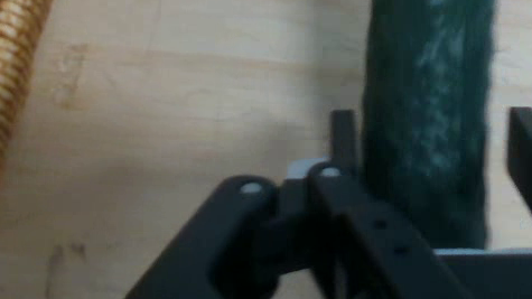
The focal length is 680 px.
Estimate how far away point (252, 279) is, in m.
0.133
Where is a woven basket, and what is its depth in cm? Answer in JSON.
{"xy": [31, 1], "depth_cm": 16.8}
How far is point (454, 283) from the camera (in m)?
0.099
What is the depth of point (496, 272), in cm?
11.3
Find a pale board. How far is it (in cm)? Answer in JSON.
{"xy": [212, 24], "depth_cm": 24.7}
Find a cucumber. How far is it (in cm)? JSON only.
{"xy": [435, 1], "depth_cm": 16.8}
